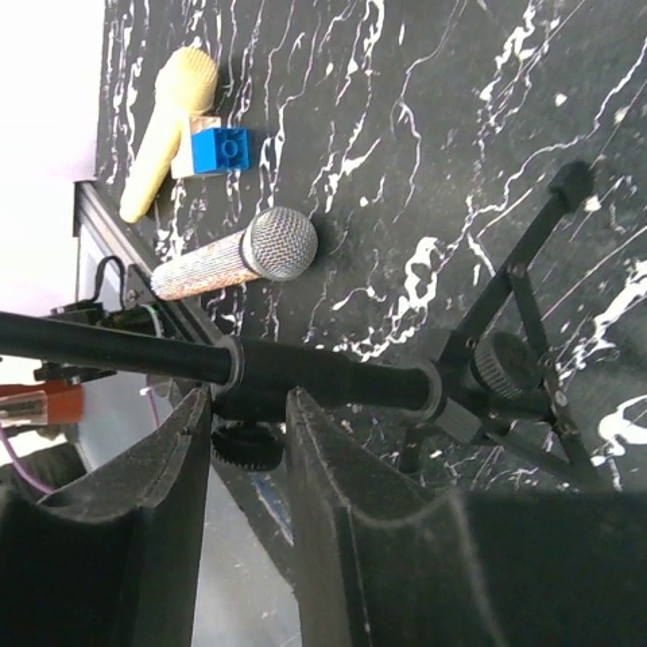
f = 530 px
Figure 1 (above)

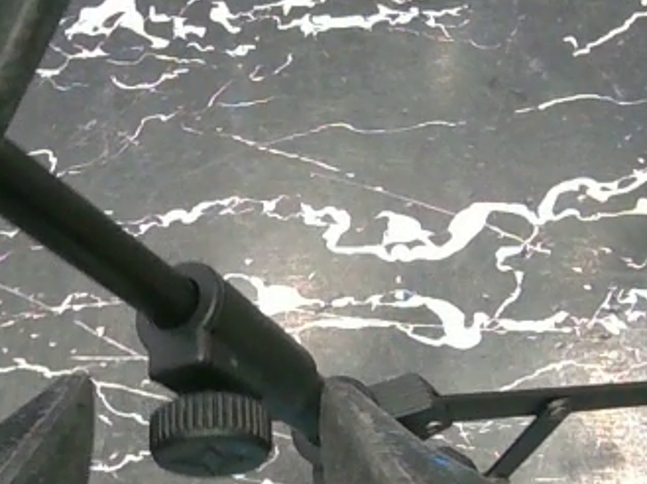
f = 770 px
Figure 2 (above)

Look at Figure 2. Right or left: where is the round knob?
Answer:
Left.
